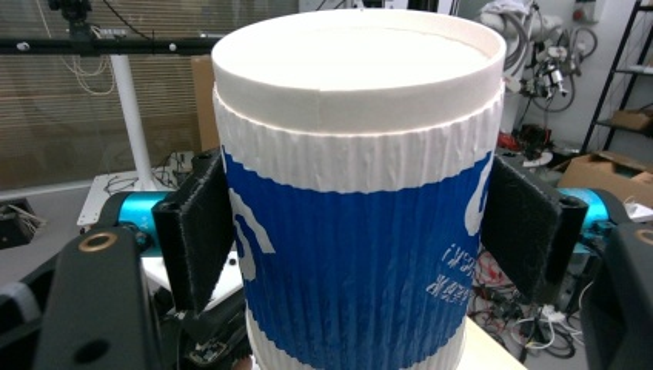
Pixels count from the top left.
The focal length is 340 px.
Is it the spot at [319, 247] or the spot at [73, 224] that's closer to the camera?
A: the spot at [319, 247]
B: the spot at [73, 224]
A

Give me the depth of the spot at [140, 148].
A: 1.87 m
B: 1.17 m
A

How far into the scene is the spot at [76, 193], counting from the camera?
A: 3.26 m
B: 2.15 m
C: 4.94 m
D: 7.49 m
B

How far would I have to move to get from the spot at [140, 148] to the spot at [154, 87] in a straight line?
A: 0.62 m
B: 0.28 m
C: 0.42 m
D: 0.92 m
C

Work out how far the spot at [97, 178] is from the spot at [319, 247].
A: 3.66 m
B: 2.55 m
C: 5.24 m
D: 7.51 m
B

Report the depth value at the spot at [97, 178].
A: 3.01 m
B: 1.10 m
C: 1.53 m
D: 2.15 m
D

